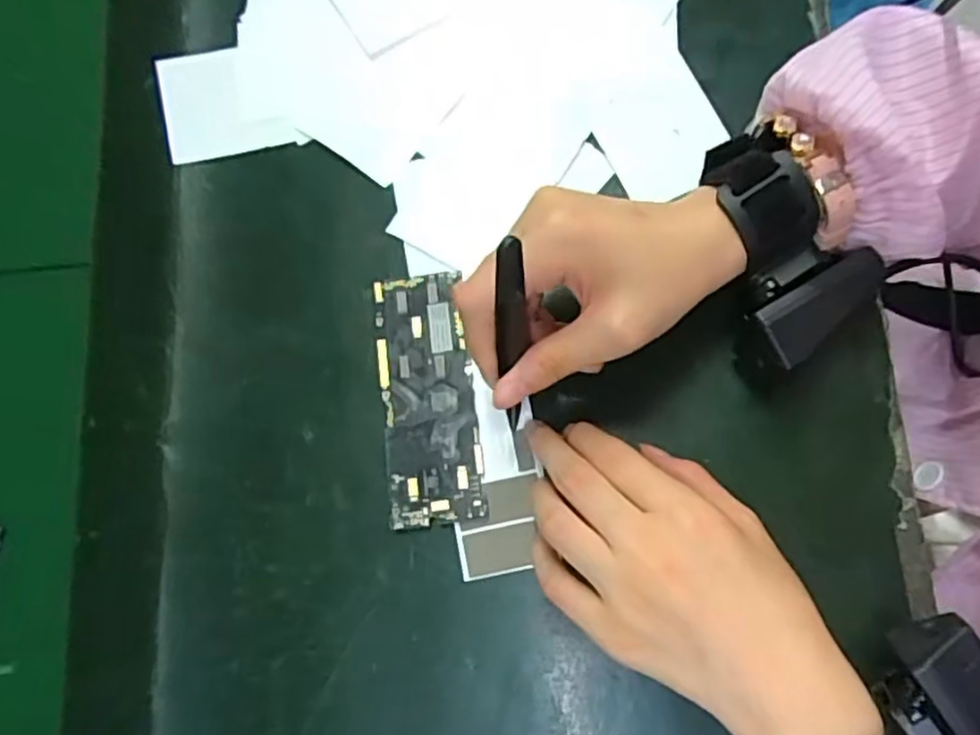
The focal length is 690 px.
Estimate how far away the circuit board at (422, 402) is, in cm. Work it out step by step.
Opposite edges: (415, 277), (441, 525)
Physical size ≈ 12.0 cm
Size in pixels = √((441 − 415)² + (525 − 277)²) = 249 px
Distance from the camera = focal length × physical size / size in pixels = 690 × 12.0 / 249 = 33.3 cm
